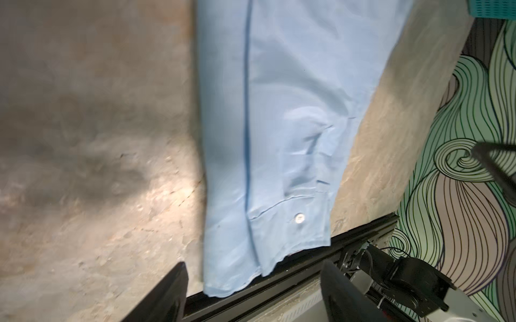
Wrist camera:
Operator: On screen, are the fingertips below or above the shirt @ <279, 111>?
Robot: below
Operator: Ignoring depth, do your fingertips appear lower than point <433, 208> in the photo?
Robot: yes
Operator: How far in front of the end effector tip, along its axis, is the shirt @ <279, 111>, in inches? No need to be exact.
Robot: 3 in
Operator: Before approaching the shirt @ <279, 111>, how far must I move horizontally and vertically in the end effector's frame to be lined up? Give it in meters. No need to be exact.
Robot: right: 0.02 m, then up: 0.06 m
